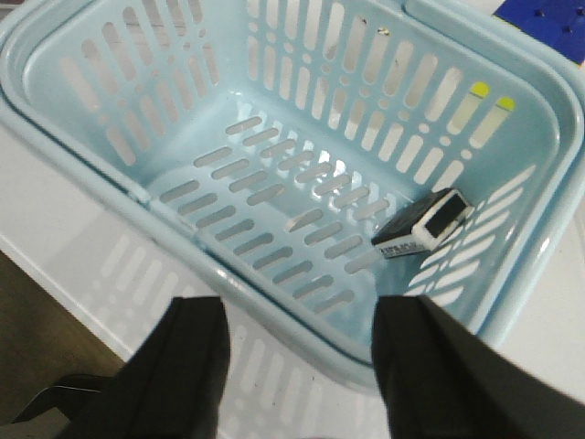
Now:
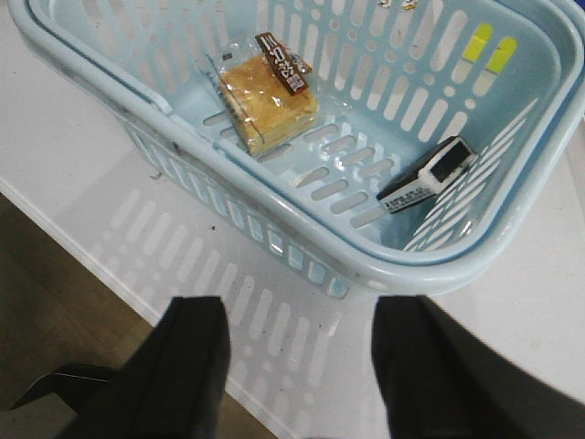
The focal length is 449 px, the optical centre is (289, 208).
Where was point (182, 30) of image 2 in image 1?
[170, 75]
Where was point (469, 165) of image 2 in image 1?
[465, 217]
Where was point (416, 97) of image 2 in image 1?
[411, 143]
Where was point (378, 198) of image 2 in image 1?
[373, 243]
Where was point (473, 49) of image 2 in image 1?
[469, 105]
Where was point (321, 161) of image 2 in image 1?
[314, 203]
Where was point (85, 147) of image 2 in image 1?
[74, 190]
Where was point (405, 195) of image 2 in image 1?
[399, 245]
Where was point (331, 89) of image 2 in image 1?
[324, 127]
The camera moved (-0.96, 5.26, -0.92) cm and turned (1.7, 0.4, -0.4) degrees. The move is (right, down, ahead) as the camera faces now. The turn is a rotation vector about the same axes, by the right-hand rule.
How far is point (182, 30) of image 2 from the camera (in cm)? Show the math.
Same point in image 1: (170, 75)
Lens distortion: small
Corrected for the turn = (170, 75) rotated by (-1.7, -0.4, 0.4) degrees = (169, 88)
Parallax in y = 88 - 30 = 58 px
Pixels from centre = 88 - 208 = -120 px
Depth = (focal length * move down - pixels from centre * move ahead) / parallax = (449 * 5.26 - (-120) * (-0.92)) / 58 = (2361.74 - 110.4) / 58 = 2251.34 / 58 = 38.8 cm
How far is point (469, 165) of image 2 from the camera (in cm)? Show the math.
Same point in image 1: (465, 217)
Lens distortion: small
Corrected for the turn = (465, 217) rotated by (-1.7, -0.4, 0.4) degrees = (461, 232)
Parallax in y = 232 - 165 = 67 px
Pixels from centre = 232 - 208 = 24 px
Depth = (focal length * move down - pixels from centre * move ahead) / parallax = (449 * 5.26 - 24 * (-0.92)) / 67 = (2361.74 - (-22.08)) / 67 = 2383.82 / 67 = 35.6 cm
